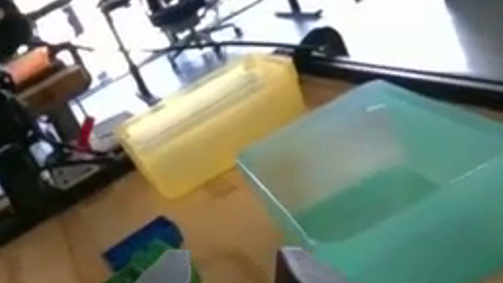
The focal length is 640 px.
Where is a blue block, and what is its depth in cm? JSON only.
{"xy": [162, 231], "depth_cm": 52.5}
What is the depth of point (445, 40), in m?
3.17
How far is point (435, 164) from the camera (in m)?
0.43
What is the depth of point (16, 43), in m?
0.57
